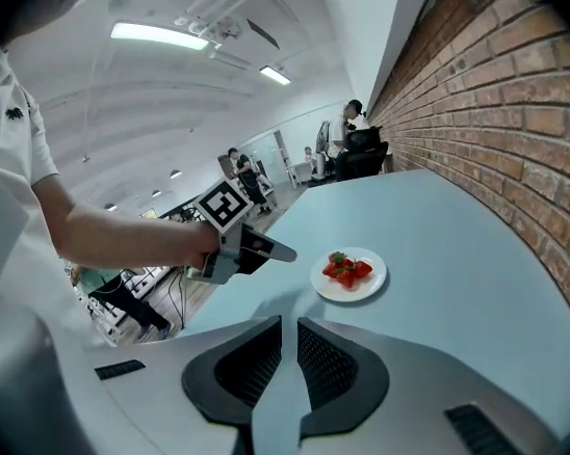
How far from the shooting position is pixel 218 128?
4714 mm

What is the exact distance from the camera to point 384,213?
0.455m

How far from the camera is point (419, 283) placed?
0.212m

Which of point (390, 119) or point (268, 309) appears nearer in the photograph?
point (268, 309)

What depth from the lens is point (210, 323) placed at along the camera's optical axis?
0.297 m

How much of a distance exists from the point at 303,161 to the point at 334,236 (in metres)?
4.627

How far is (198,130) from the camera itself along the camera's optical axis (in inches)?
173.79

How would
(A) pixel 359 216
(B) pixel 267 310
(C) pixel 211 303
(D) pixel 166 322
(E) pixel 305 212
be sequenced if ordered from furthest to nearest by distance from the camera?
1. (D) pixel 166 322
2. (E) pixel 305 212
3. (A) pixel 359 216
4. (C) pixel 211 303
5. (B) pixel 267 310

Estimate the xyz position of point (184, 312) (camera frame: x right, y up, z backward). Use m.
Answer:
(-1.138, -0.933, -1.459)

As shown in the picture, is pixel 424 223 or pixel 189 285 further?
pixel 189 285

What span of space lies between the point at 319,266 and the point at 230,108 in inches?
239.03

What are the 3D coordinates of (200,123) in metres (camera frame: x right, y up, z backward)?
(-2.740, 3.423, -4.327)

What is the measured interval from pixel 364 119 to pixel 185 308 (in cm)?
489.9

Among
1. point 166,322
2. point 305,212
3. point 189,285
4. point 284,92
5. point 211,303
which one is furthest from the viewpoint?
point 284,92

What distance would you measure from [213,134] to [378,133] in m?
5.428

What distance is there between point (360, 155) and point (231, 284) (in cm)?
119.6

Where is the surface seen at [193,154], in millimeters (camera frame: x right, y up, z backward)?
(-3014, 2471, -4647)

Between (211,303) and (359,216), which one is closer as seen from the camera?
(211,303)

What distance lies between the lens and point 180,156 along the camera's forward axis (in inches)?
174.37

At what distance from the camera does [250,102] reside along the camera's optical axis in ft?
13.726

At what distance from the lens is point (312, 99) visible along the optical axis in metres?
3.642

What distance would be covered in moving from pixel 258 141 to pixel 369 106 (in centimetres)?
392.1

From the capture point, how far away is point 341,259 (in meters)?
0.293
